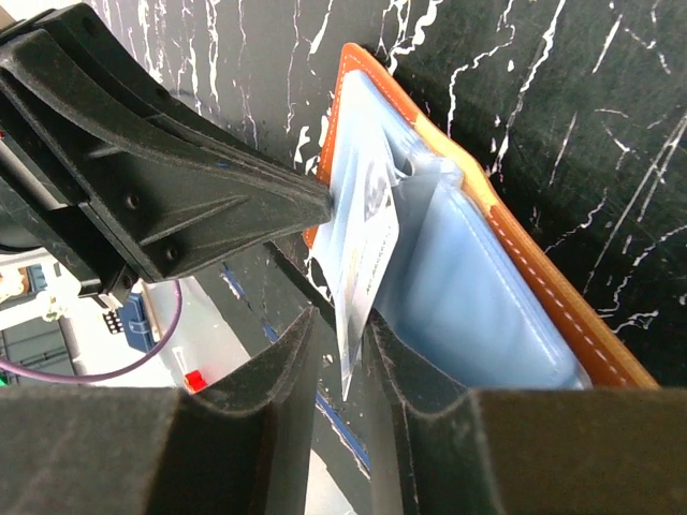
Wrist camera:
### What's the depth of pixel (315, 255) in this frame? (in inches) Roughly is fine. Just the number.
9

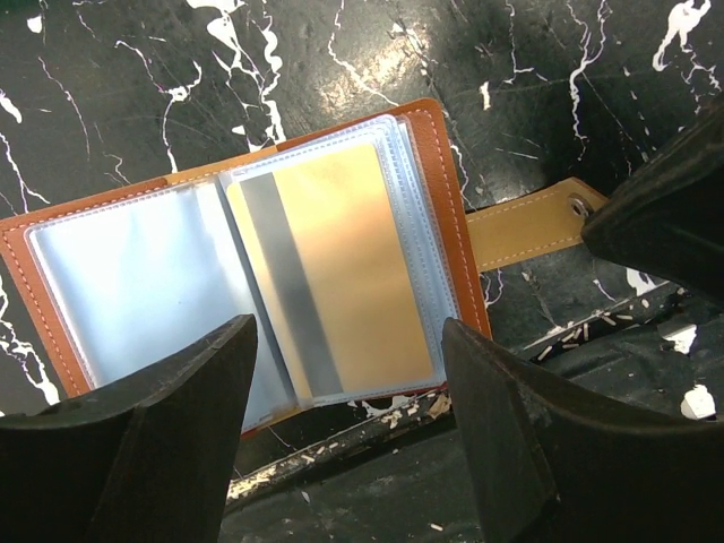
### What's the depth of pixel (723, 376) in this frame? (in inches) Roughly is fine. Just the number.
7

